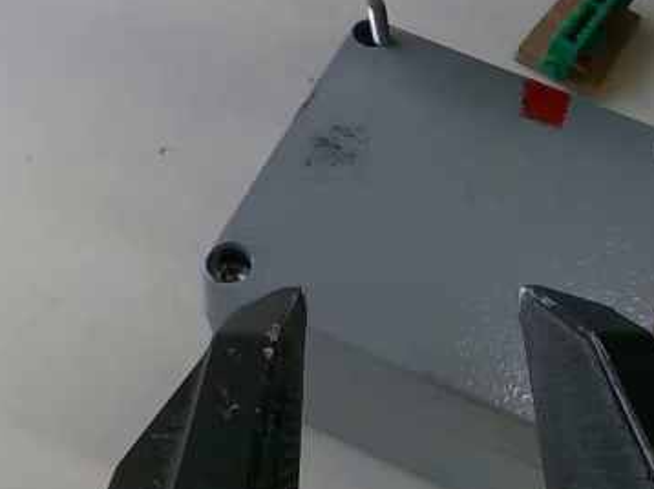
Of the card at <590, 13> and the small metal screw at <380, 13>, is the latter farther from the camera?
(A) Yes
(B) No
B
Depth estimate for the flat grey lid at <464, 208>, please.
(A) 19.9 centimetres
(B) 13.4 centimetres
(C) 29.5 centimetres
B
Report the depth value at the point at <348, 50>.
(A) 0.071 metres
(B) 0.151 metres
B
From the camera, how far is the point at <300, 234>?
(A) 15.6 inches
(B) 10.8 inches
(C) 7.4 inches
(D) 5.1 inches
D
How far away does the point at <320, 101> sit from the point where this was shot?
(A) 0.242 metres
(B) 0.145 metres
B
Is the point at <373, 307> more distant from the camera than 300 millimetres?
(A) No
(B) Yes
A
